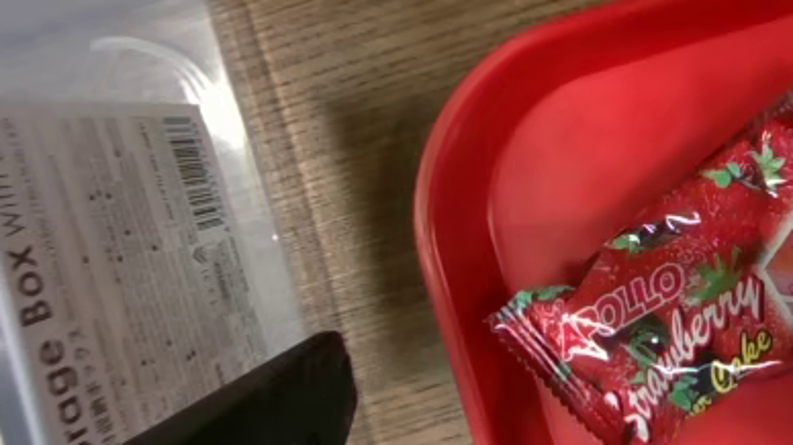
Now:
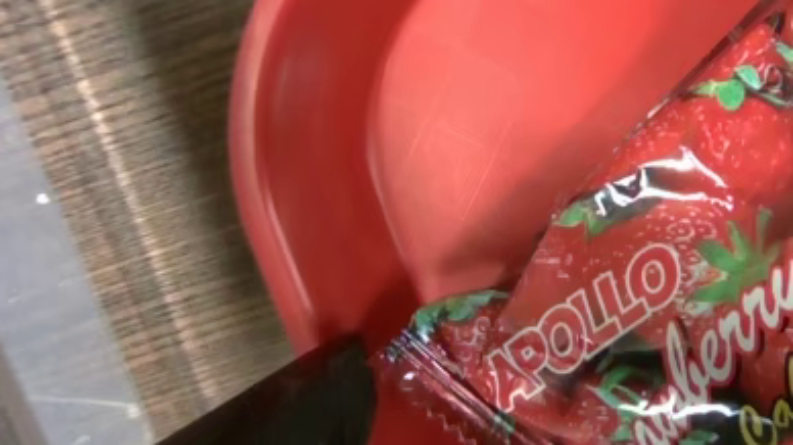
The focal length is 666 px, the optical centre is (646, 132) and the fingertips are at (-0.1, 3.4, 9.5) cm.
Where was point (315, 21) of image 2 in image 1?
[464, 129]
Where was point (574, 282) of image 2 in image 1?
[618, 282]
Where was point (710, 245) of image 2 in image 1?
[702, 266]
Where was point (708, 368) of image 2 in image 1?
[695, 336]
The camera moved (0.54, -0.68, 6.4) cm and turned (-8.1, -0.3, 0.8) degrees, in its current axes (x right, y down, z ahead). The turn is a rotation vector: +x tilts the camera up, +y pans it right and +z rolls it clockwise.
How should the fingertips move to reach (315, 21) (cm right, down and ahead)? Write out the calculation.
In image 1: (464, 129)
Lens distortion: small
Without the rotation = (464, 129) rotated by (8.1, 0.3, -0.8) degrees = (465, 37)
Disparity in x = 465 - 315 = 150 px
Pixels from centre = 465 - 646 = -181 px
Depth = (focal length * move right - pixels from centre * move ahead) / disparity = (666 * 0.54 - (-181) * 6.4) / 150 = (359.64 - (-1158.4)) / 150 = 1518.04 / 150 = 10.1 cm
Right of the camera = (x - centre x) * depth / focal length = (315 - 646) * 10.1 / 666 = -5.0 cm
Down from the camera = (y - centre y) * depth / focal length = (21 - 132) * 10.1 / 666 = -1.7 cm
Offset = (right, down, depth) - fingertips = (-5.0, -1.7, 10.1) - (-0.1, 3.4, 9.5) = (-4.9, -5.1, 0.6) cm
If I closed now, would that point be between the fingertips? no
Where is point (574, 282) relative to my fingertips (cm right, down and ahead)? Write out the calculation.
In image 1: (618, 282)
Lens distortion: small
Without the rotation = (618, 282) rotated by (8.1, 0.3, -0.8) degrees = (623, 186)
Disparity in y = 186 - 282 = -96 px
Pixels from centre = 186 - 132 = 54 px
Depth = (focal length * move down - pixels from centre * move ahead) / disparity = (666 * (-0.68) - 54 * 6.4) / (-96) = (-452.88 - 345.6) / (-96) = -798.48 / (-96) = 8.3 cm
Right of the camera = (x - centre x) * depth / focal length = (574 - 646) * 8.3 / 666 = -0.9 cm
Down from the camera = (y - centre y) * depth / focal length = (282 - 132) * 8.3 / 666 = 1.9 cm
Offset = (right, down, depth) - fingertips = (-0.9, 1.9, 8.3) - (-0.1, 3.4, 9.5) = (-0.8, -1.5, -1.2) cm
If I closed now, would that point be between the fingertips? no
